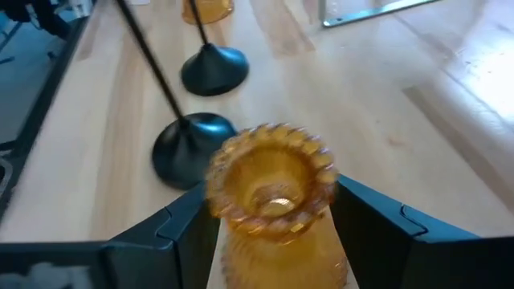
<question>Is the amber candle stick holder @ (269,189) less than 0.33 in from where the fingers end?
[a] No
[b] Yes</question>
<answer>[a] No</answer>
